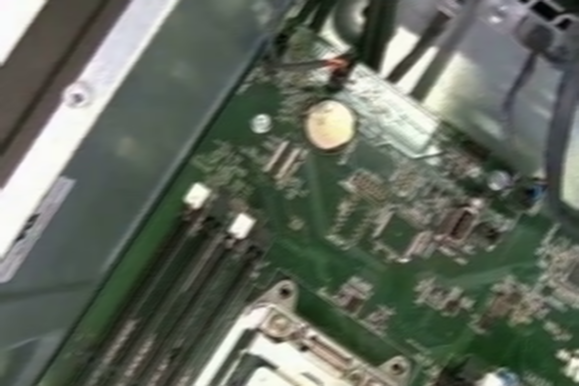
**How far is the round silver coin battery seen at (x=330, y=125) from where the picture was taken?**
I'd estimate 0.253 metres.

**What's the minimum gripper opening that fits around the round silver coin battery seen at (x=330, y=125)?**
About 0.022 metres, judging by the image.

